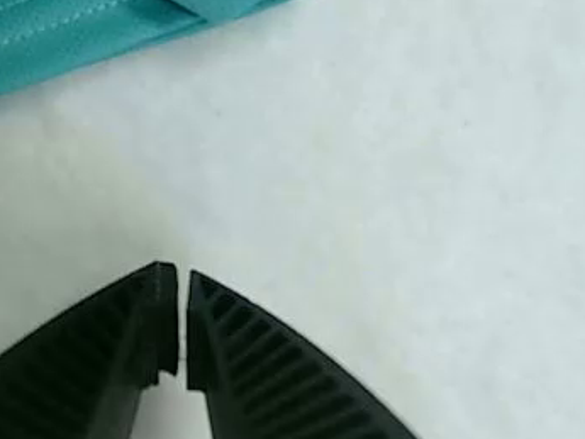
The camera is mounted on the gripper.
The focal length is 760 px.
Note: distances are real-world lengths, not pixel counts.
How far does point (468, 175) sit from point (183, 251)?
Roughly 0.068 metres.
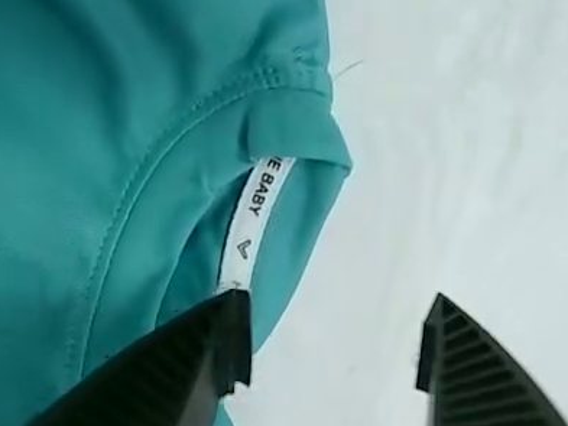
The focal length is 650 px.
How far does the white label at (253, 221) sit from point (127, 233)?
Roughly 0.033 metres.
